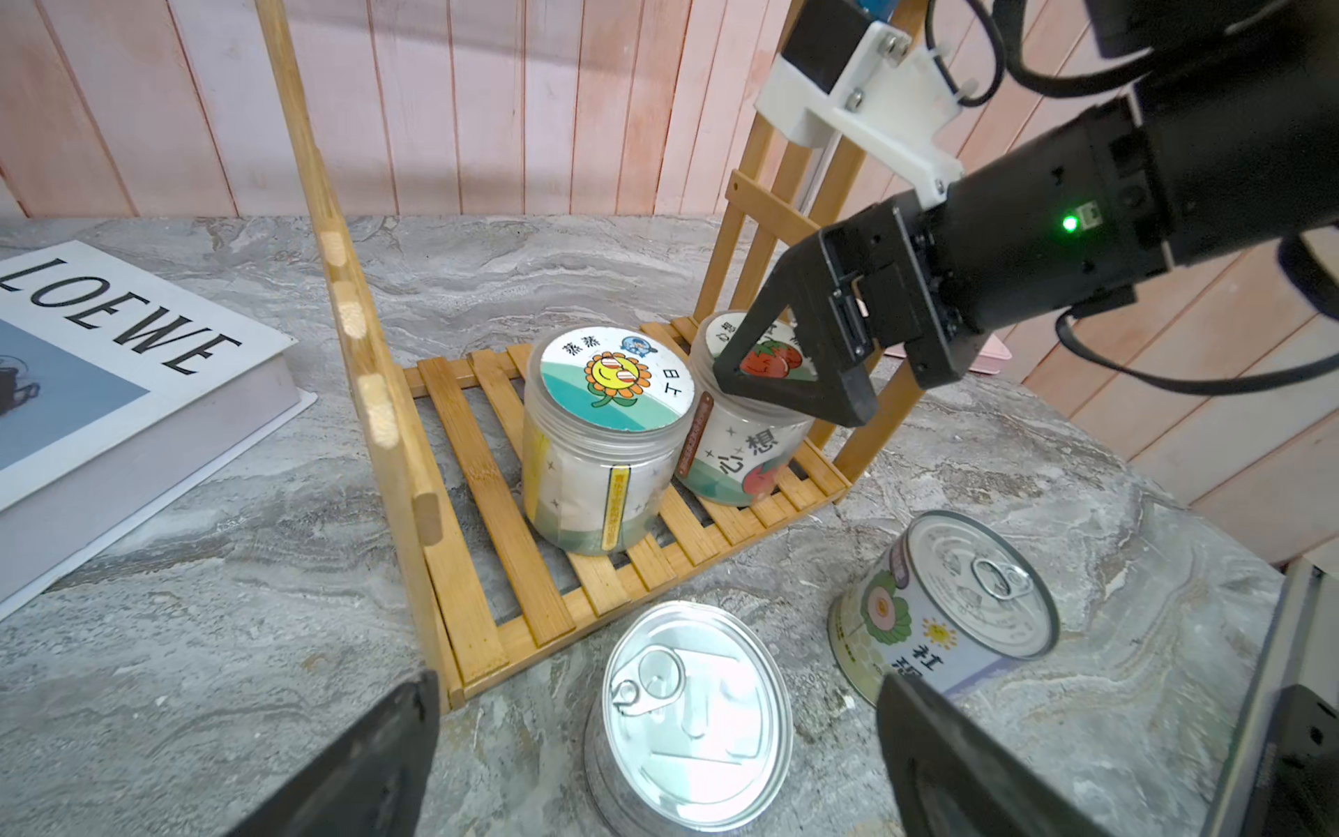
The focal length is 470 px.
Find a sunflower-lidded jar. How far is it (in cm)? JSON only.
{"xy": [611, 390], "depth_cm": 20.8}
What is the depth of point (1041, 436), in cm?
49.1
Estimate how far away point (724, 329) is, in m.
0.27
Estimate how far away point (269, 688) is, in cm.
19.9
